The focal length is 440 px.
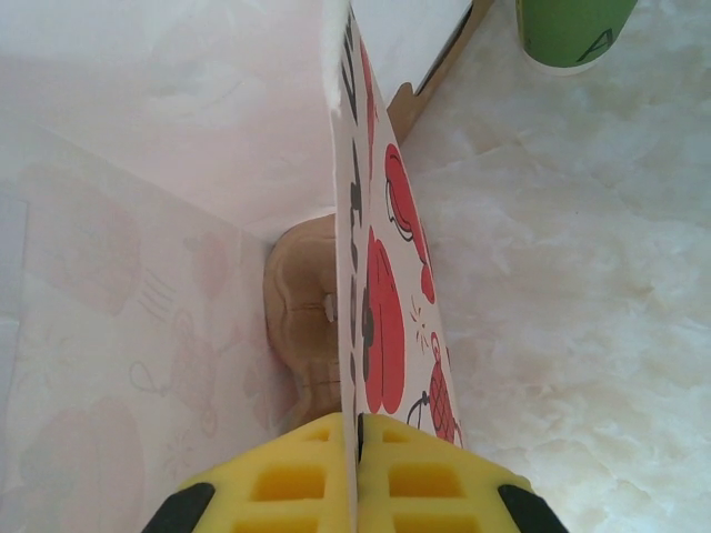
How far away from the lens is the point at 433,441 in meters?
0.077

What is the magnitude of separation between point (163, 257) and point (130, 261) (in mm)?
19

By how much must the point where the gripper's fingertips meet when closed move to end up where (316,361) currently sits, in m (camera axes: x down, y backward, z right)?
(0.022, -0.185, -0.026)

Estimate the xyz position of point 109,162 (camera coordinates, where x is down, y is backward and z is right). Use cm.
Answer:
(-4.3, -17.1, -9.7)

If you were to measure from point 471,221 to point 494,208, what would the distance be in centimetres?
1.9

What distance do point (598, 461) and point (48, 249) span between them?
0.990 feet

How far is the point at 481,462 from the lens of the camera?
0.069 metres

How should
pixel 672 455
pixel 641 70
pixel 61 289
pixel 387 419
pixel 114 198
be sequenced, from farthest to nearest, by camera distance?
1. pixel 641 70
2. pixel 672 455
3. pixel 114 198
4. pixel 61 289
5. pixel 387 419

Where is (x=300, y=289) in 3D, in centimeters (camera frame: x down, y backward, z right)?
(1.2, -29.2, -3.7)

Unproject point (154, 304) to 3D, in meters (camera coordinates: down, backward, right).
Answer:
(0.014, -0.186, -0.086)

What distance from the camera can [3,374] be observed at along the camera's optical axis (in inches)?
4.99

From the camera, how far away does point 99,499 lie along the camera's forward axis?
14.3cm

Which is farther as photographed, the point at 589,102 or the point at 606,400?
the point at 589,102

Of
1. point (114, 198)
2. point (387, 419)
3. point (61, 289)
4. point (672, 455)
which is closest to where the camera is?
point (387, 419)

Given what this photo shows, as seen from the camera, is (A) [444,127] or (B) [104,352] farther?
(A) [444,127]

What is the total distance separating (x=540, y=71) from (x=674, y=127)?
97mm

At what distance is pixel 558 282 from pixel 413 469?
25.2cm

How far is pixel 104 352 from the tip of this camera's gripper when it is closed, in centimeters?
11.3

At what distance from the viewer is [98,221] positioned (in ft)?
0.537

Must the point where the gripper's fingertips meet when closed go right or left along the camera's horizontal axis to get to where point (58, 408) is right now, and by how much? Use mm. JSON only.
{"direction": "left", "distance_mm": 96}

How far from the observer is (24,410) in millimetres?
129

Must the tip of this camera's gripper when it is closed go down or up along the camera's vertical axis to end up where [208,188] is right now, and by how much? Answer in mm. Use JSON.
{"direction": "up", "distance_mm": 75}

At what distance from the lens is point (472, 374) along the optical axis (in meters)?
0.293

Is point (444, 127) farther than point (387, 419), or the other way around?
point (444, 127)

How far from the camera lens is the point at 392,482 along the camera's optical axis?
6.9cm

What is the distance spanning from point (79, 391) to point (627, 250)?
30.4 centimetres

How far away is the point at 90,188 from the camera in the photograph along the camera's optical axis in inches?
6.40
